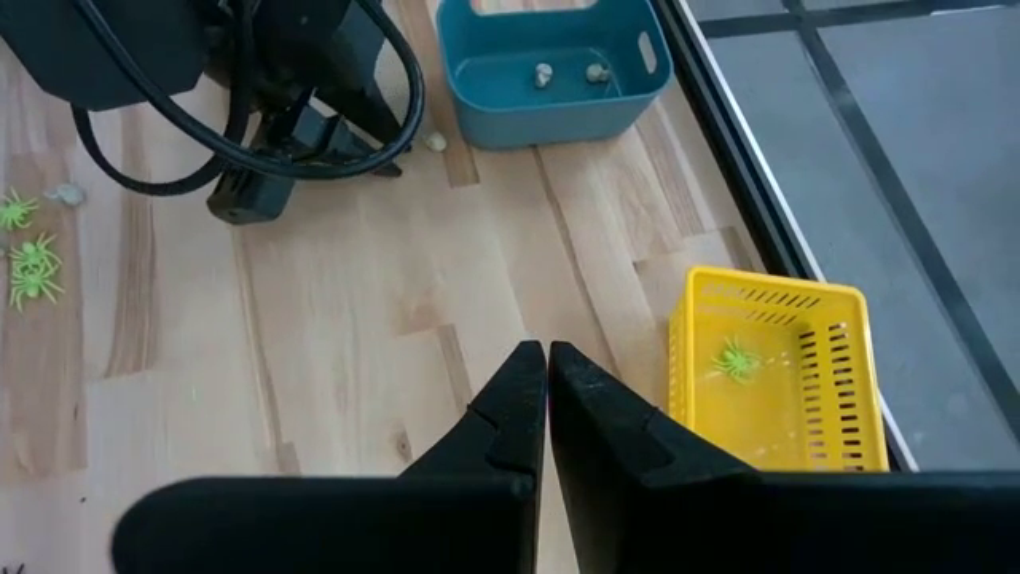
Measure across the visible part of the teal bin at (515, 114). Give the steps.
Actual span ≈ 16.3 cm
Edge pixels: (447, 74), (670, 74)
Span in pixels = 670 - 447 = 223 px
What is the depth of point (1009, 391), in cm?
129.3
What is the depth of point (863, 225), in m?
1.414
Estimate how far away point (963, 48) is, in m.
1.690
